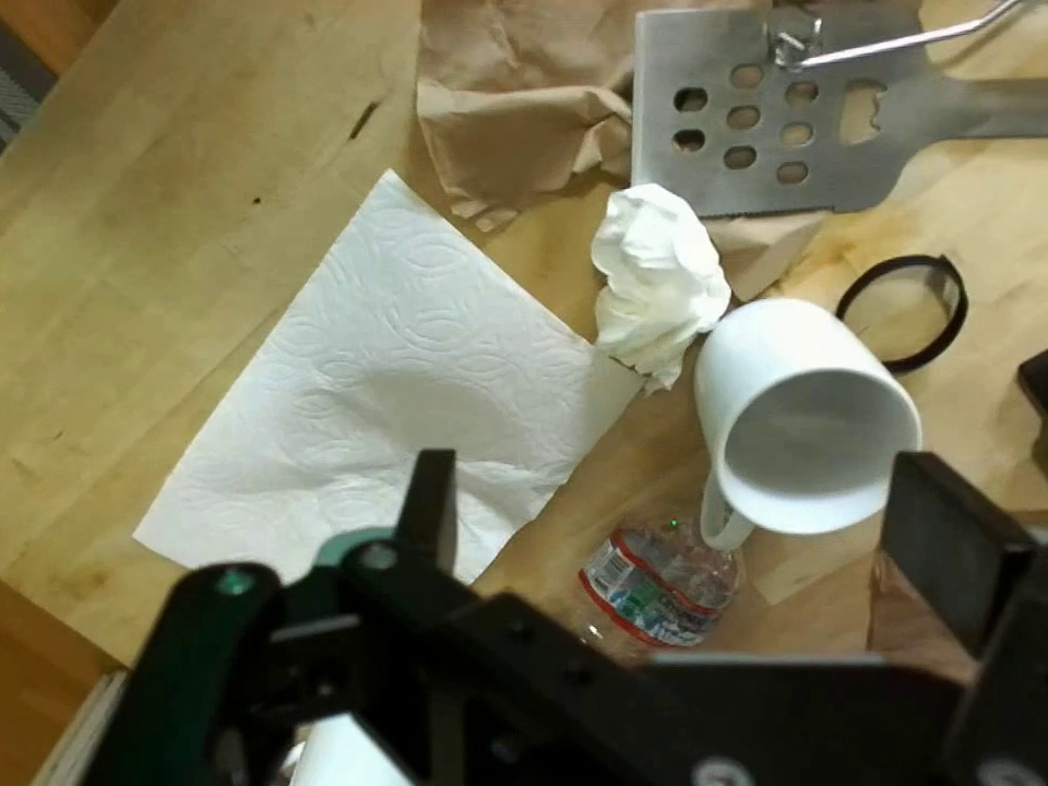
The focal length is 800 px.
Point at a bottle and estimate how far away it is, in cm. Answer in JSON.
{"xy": [654, 587], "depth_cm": 42.6}
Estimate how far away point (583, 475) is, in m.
0.45
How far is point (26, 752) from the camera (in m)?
1.91
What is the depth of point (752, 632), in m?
0.50
